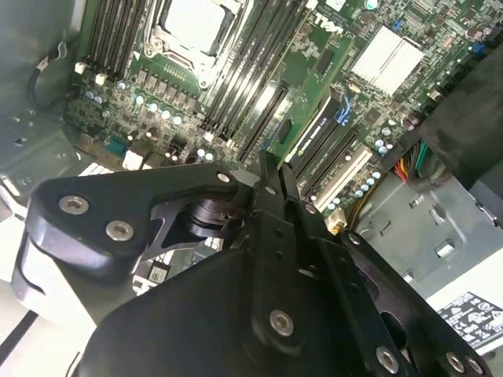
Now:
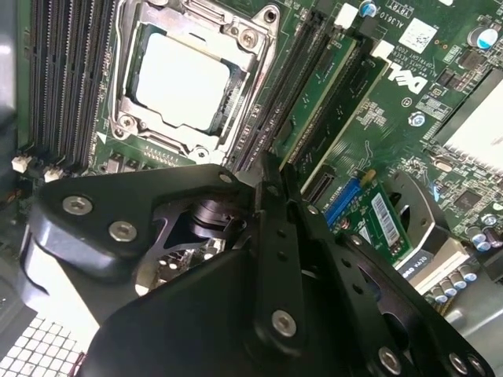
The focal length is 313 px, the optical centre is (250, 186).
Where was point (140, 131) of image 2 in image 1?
[164, 51]
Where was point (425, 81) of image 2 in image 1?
[342, 29]
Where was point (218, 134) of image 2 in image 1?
[215, 56]
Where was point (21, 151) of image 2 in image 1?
[81, 59]
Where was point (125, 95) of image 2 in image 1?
[157, 24]
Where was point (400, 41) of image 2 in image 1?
[326, 3]
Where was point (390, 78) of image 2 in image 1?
[321, 26]
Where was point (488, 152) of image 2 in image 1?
[379, 78]
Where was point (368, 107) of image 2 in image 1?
[309, 45]
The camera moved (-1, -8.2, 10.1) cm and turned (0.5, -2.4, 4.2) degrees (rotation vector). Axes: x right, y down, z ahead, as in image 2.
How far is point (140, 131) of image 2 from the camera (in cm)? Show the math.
In image 1: (164, 51)
Lens distortion: small
Without the rotation = (164, 51) rotated by (-0.5, 2.4, -4.2) degrees = (169, 62)
Shift in y = 62 − 131 = -69 px
Pixels from centre = 62 − 186 = -124 px
Depth = (focal length × move down − pixels from centre × move ahead) ÷ shift = (313 × (-8.2) − (-124) × 10.1) ÷ (-69) = (-2566.6 − (-1252.4)) ÷ (-69) = -1314.2 ÷ (-69) = 19.0 cm
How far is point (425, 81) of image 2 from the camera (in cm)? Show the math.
In image 1: (342, 29)
Lens distortion: small
Without the rotation = (342, 29) rotated by (-0.5, 2.4, -4.2) degrees = (344, 24)
Shift in x = 344 − 425 = -81 px
Pixels from centre = 344 − 250 = 94 px
Depth = (focal length × move right − pixels from centre × move ahead) ÷ shift = (313 × (-1) − 94 × 10.1) ÷ (-81) = (-313 − 949.4) ÷ (-81) = -1262.4 ÷ (-81) = 15.6 cm
